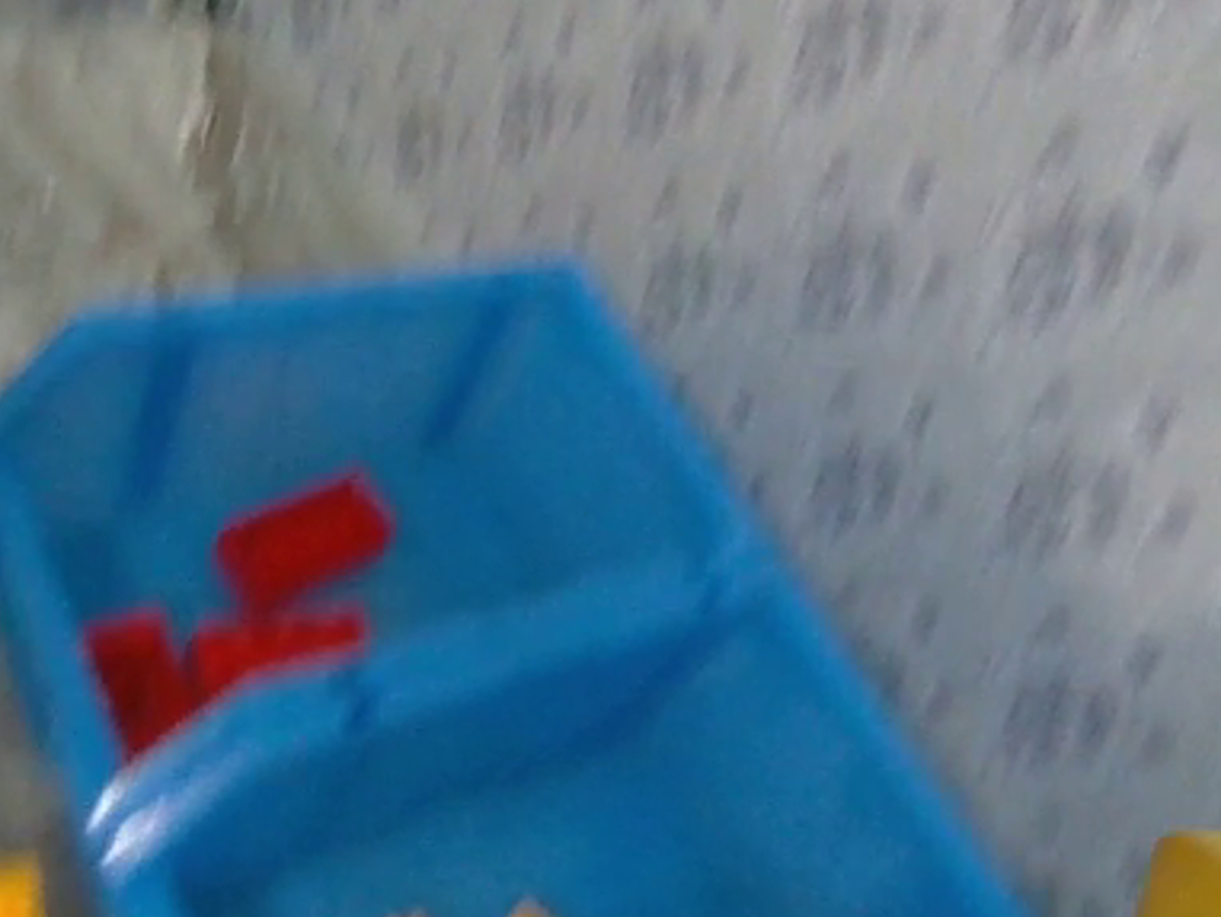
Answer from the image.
Question: width of the red lego at [314, 538]? Round it.
Answer: Best guess: 3 centimeters.

Question: How long is the red lego at [314, 538] in reality? Round it.
Answer: Around 7 centimeters, longest side.

Question: Say the depth of the blue bin at [608, 723]. Round it.
Answer: It's roughly 47 centimeters from the lens.

